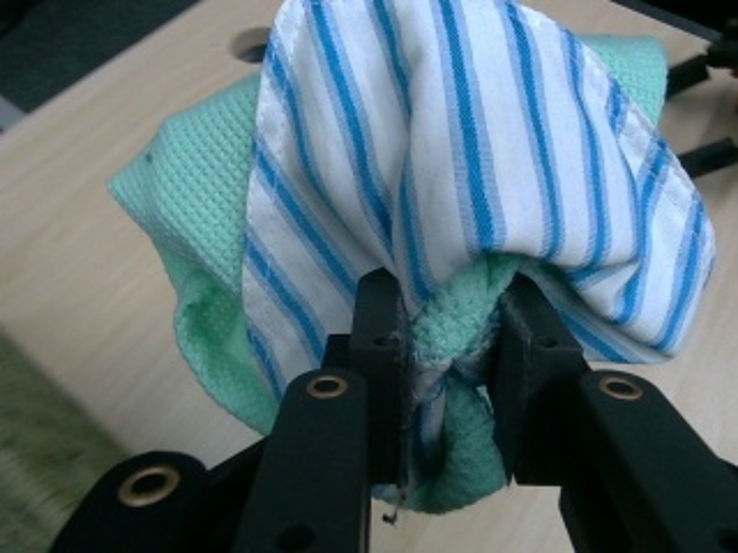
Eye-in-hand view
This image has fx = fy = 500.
Can you tell how far the spot at pixel (471,487) is from the camera? (Unit: centimetres) Number only.

9.2

Which is the closer of the two, the spot at pixel (49,70) or the spot at pixel (181,28)?

spot at pixel (181,28)

Distance of the spot at pixel (181,28) relative to the spot at pixel (448,296)? (Unit: centimetres) Number only.

46.3

How far into the scene is the spot at pixel (1,63), counting from the camera? (Unit: centimetres) Number only.

141.8

Tell me the distance between the camera and the spot at pixel (448,296). (Unit: centimetres) Number only.

8.7

